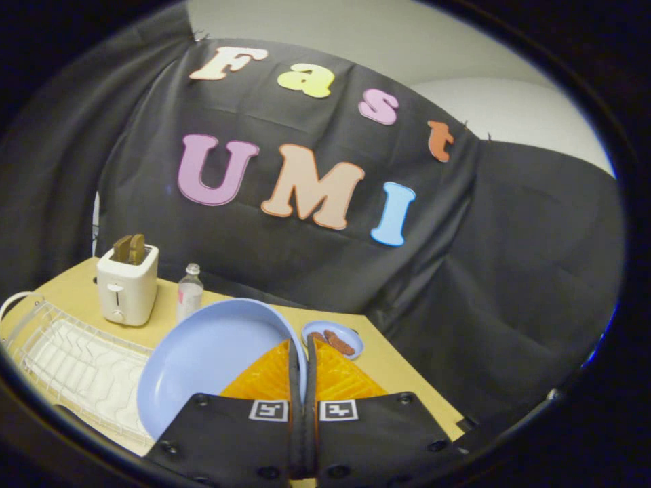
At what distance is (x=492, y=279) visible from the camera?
2.653ft

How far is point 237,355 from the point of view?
6.67 inches

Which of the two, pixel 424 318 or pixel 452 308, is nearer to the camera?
pixel 452 308

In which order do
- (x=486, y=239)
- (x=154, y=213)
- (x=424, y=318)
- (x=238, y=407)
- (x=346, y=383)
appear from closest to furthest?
(x=238, y=407), (x=346, y=383), (x=154, y=213), (x=486, y=239), (x=424, y=318)

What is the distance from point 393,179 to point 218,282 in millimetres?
920

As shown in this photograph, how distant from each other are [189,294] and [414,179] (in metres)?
1.038

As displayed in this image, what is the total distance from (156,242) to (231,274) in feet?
1.187

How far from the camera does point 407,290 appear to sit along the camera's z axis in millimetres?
1046

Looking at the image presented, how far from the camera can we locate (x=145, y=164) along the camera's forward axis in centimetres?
62.6

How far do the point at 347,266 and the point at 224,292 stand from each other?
54.2 centimetres

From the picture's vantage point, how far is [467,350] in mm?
752

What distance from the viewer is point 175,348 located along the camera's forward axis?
0.175 meters

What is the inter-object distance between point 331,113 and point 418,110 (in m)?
0.527

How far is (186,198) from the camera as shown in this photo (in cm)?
72.1

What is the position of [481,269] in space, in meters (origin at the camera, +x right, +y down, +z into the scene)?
(0.764, 0.129, 0.876)

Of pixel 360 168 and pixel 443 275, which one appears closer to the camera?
pixel 360 168

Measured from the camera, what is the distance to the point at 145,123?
0.556m

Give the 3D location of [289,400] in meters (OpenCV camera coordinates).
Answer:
(-0.013, 0.073, 0.068)

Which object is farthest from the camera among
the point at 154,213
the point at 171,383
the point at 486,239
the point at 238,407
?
the point at 486,239

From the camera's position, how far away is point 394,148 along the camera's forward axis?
91.1cm

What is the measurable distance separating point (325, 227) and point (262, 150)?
1.426 feet

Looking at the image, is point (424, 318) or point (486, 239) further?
point (424, 318)

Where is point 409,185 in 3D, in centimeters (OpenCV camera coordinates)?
(40.1, -31.7, 96.3)
